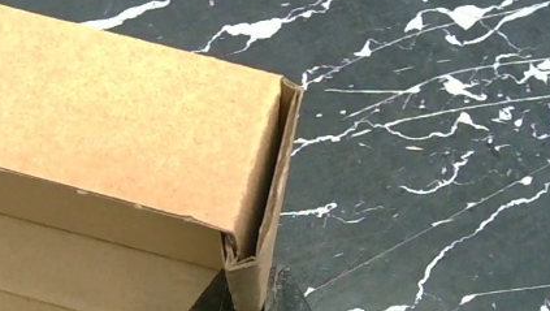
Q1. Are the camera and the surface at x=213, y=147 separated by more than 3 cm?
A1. yes

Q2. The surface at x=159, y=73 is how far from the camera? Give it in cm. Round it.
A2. 9 cm

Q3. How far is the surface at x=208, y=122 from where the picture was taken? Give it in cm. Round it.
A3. 9 cm

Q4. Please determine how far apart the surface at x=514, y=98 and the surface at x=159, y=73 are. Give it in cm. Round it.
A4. 23 cm

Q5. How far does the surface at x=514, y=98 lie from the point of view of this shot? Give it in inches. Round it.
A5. 11 in

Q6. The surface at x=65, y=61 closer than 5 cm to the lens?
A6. no

